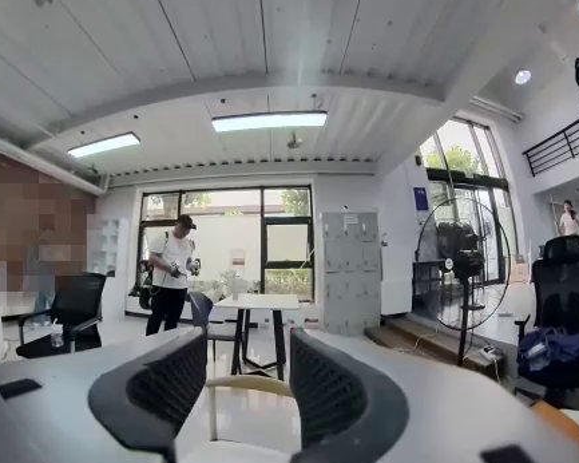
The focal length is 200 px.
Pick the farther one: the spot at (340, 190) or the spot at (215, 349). spot at (340, 190)
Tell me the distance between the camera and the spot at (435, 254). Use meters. 5.16
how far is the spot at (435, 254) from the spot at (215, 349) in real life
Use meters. 5.79
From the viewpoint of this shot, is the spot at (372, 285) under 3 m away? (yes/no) No
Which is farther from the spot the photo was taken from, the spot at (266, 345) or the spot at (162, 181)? spot at (162, 181)
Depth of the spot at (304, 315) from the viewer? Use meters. 4.21
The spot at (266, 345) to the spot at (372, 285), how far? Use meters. 2.47
